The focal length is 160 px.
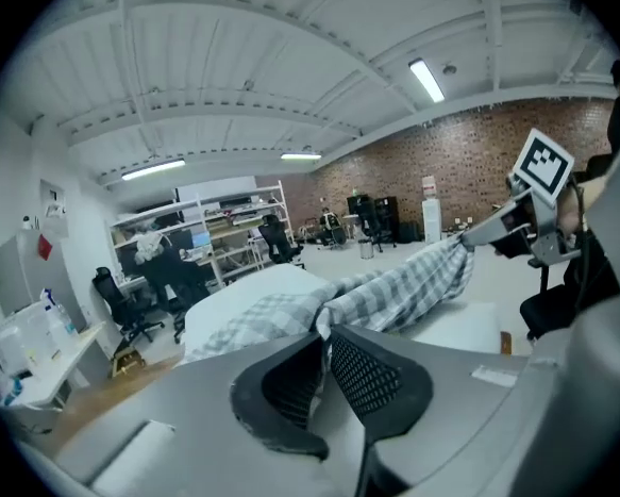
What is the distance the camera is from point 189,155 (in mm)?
2660

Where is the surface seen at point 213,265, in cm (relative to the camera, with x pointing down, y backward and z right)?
(26.0, -224.4, -147.6)

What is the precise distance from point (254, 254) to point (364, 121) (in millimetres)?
3896

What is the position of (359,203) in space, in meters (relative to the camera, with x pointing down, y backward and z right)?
(-0.839, -2.843, 0.931)

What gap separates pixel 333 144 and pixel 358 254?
128.14 inches

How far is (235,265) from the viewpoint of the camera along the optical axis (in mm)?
3440

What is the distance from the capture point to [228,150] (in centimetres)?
310.0

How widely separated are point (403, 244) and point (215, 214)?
156.59 inches

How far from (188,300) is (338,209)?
4.30m

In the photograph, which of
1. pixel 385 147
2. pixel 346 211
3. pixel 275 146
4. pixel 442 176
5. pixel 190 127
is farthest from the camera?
pixel 346 211

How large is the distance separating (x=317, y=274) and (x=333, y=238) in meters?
1.38

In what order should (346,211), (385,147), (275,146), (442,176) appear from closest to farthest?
1. (442,176)
2. (385,147)
3. (275,146)
4. (346,211)

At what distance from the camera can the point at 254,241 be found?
3.21 meters

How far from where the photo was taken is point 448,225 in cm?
257.0

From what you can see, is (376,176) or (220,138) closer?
(220,138)

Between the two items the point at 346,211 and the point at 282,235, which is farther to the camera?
the point at 346,211

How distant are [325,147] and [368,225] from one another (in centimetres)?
286.6

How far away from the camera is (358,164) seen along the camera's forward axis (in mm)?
3714

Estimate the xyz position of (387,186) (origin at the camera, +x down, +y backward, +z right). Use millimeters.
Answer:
(-1440, -3336, 1793)

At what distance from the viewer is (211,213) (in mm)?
3024

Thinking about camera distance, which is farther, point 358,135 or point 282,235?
point 358,135

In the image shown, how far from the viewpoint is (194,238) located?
2.49 metres

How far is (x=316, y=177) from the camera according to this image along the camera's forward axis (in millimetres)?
5028
